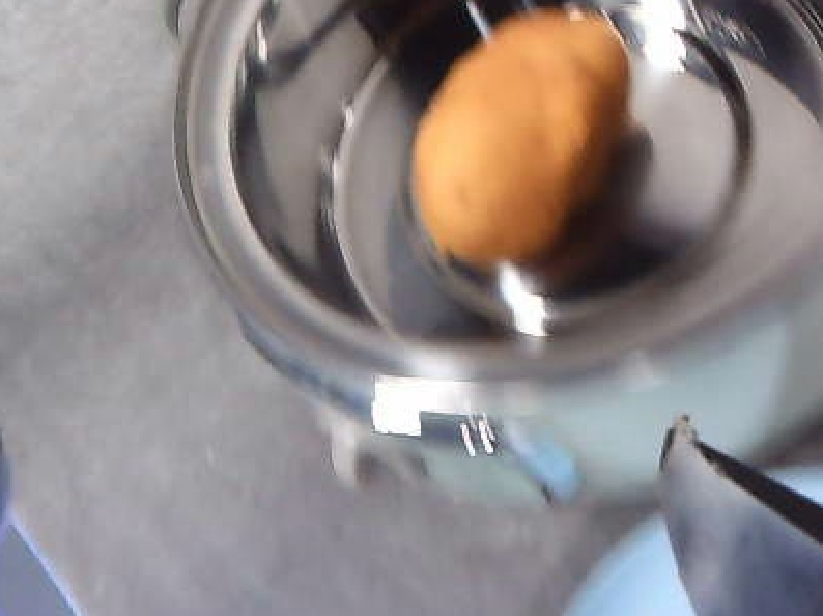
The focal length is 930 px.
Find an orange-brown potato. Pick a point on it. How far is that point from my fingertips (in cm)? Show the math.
Where the fingertips would meet: pixel (337, 453), depth ~ 13.4 cm
Orange-brown potato: pixel (521, 125), depth ~ 31.0 cm
Forward = object depth - fingertip depth = 31.0 - 13.4 = 17.6 cm
Right of the fingertips ~ 6.1 cm
Down from the fingertips ~ -7.5 cm
Distance = sqrt(forward**2 + right**2 + down**2) = sqrt(17.6**2 + 6.1**2 + (-7.5)**2) = 20.1 cm
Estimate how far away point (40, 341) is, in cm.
49.6
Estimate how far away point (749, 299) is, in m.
0.227
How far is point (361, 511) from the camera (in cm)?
38.8
